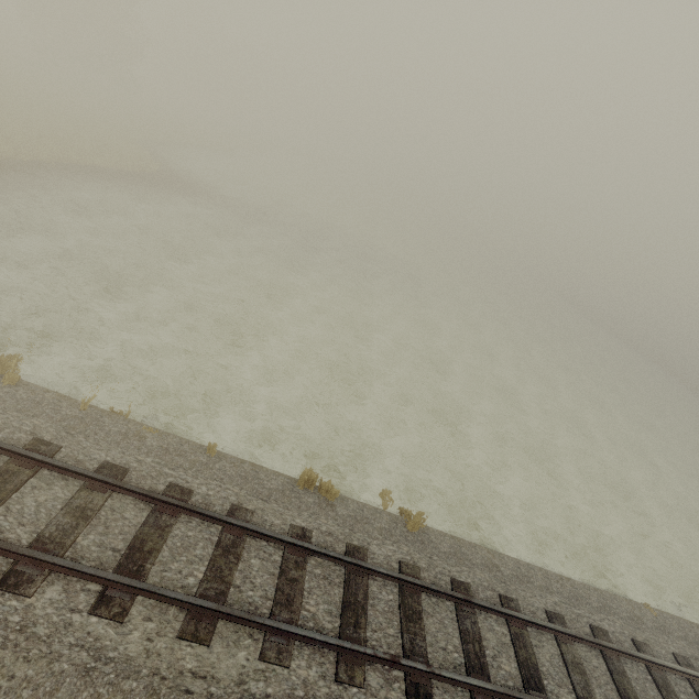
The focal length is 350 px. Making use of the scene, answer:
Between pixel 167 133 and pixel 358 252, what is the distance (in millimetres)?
24595

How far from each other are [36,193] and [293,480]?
19068mm

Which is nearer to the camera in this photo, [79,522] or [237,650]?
[237,650]

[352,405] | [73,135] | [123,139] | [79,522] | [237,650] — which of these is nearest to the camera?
[237,650]

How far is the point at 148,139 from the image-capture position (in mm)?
33988

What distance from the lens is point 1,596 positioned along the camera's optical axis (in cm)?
531

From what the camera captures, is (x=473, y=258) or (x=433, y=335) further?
(x=473, y=258)

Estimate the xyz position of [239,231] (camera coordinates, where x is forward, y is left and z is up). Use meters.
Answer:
(24.56, 7.65, 8.20)

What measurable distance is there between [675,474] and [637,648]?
19500 mm

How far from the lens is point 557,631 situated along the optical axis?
8.64m

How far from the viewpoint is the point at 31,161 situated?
19.4 metres

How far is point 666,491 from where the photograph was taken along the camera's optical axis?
20.7 metres

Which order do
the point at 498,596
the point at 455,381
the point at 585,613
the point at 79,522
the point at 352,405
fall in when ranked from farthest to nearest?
the point at 455,381, the point at 352,405, the point at 585,613, the point at 498,596, the point at 79,522

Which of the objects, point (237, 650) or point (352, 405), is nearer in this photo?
point (237, 650)

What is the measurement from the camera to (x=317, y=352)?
671 inches

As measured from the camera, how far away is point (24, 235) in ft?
46.5

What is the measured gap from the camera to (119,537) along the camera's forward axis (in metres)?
6.52

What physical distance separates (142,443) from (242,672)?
201 inches

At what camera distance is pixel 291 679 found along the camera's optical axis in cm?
592

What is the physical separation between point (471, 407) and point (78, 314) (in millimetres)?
17973
